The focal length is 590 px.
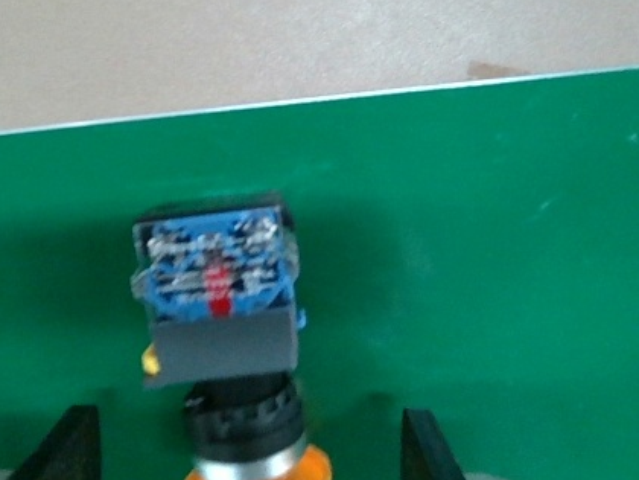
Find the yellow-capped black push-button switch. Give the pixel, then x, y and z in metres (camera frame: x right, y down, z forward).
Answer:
[222,352], at (-0.022, 0.026, 0.135)

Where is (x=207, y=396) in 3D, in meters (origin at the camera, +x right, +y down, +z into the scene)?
(-0.027, 0.038, 0.143)

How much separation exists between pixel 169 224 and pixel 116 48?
0.114 metres

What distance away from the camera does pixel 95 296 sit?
0.516 feet

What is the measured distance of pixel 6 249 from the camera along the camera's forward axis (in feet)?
0.505

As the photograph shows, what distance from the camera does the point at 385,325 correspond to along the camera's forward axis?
0.533 feet

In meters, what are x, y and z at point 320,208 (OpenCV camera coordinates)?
(0.000, -0.009, 0.156)

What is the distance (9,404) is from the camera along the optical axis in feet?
0.529

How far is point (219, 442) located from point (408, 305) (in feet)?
0.198

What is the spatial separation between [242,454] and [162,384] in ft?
0.084

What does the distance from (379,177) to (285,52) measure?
0.284 feet

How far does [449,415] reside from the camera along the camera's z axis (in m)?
0.168

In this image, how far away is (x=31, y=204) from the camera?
0.152 metres

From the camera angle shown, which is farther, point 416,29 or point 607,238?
point 416,29

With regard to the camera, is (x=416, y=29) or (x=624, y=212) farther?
(x=416, y=29)

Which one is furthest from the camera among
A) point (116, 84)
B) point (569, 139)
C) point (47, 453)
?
point (116, 84)

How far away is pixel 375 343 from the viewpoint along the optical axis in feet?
0.535

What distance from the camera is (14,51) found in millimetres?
212
